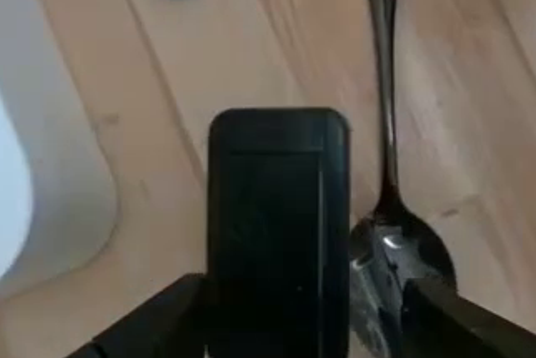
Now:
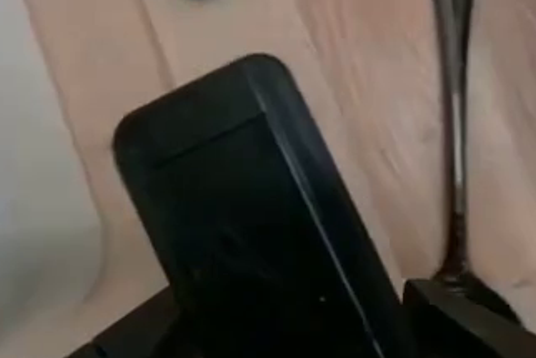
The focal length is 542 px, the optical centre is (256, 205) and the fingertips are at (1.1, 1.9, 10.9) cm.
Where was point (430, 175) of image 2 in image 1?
[368, 127]
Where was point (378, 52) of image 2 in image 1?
[324, 33]
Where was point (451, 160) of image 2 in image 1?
[385, 117]
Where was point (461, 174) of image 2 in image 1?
[393, 127]
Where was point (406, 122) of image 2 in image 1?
[349, 85]
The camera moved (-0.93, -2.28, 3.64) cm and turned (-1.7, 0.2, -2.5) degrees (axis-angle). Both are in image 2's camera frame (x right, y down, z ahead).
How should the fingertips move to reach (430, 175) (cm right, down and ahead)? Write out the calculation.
In image 1: (368, 127)
Lens distortion: small
With the camera's turn undone = (368, 127) rotated by (1.7, -0.2, 2.5) degrees = (370, 116)
Shift in x = 370 - 430 = -60 px
Pixels from centre = 370 - 256 = 114 px
Depth = (focal length * move right - pixels from centre * move ahead) / shift = (542 * (-0.93) - 114 * 3.64) / (-60) = (-504.06 - 414.96) / (-60) = -919.02 / (-60) = 15.3 cm
Right of the camera = (x - centre x) * depth / focal length = (430 - 256) * 15.3 / 542 = 4.9 cm
Down from the camera = (y - centre y) * depth / focal length = (175 - 205) * 15.3 / 542 = -0.8 cm
From the fingertips = (right, down, depth) - fingertips = (4.9, -0.8, 15.3) - (1.1, 1.9, 10.9) = (3.8, -2.7, 4.4) cm
Would closing now pinch that exact spot? no
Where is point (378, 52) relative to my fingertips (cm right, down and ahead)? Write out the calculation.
In image 1: (324, 33)
Lens distortion: small
With the camera's turn undone = (324, 33) rotated by (1.7, -0.2, 2.5) degrees = (331, 18)
Shift in x = 331 - 378 = -47 px
Pixels from centre = 331 - 256 = 75 px
Depth = (focal length * move right - pixels from centre * move ahead) / shift = (542 * (-0.93) - 75 * 3.64) / (-47) = (-504.06 - 273) / (-47) = -777.06 / (-47) = 16.5 cm
Right of the camera = (x - centre x) * depth / focal length = (378 - 256) * 16.5 / 542 = 3.7 cm
Down from the camera = (y - centre y) * depth / focal length = (52 - 205) * 16.5 / 542 = -4.7 cm
From the fingertips = (right, down, depth) - fingertips = (3.7, -4.7, 16.5) - (1.1, 1.9, 10.9) = (2.6, -6.6, 5.6) cm
Would closing now pinch that exact spot? no
